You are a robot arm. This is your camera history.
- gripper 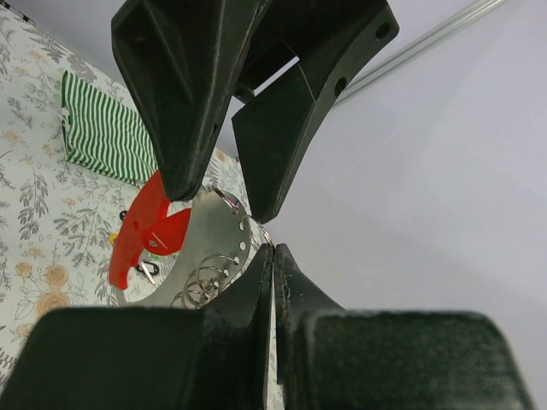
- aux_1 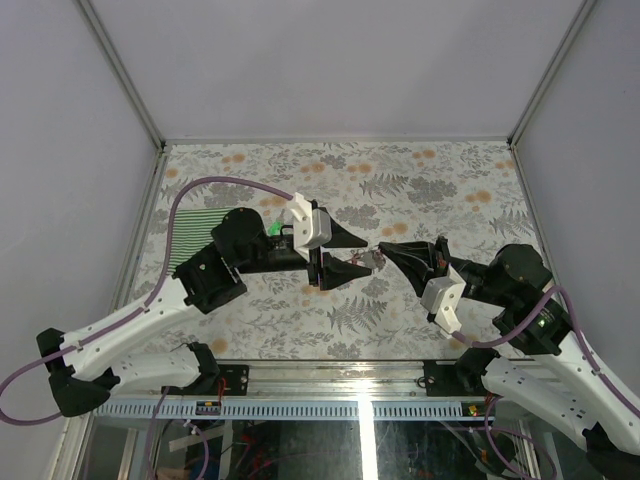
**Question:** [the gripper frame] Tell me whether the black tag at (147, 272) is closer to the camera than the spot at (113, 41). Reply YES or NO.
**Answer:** NO

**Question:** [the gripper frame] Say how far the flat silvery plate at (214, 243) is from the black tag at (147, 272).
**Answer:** That's roughly 44.2 cm.

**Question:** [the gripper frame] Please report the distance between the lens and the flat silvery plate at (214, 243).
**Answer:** I'd estimate 16.1 cm.

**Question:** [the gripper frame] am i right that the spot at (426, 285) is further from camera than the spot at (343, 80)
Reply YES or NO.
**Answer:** YES

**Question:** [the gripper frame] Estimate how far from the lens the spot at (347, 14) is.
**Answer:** It's about 15.9 cm away.

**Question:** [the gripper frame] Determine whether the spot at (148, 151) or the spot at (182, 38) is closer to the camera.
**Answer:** The spot at (182, 38) is closer to the camera.

